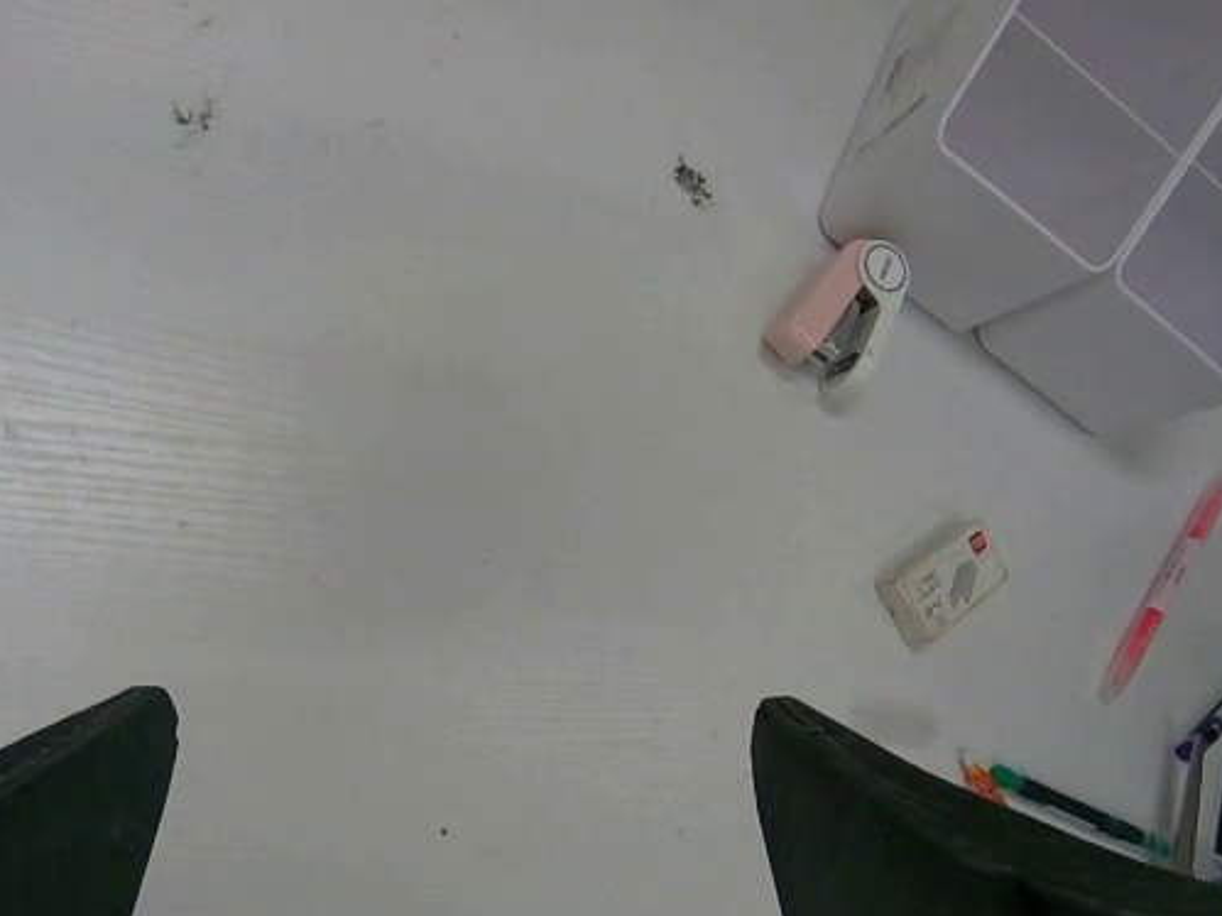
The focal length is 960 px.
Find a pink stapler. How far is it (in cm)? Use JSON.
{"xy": [836, 324], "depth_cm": 38.5}
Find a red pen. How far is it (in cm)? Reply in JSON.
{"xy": [1147, 623], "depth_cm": 45.3}
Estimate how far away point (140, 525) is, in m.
0.305
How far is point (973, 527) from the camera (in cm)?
40.3
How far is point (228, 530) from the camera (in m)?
0.314
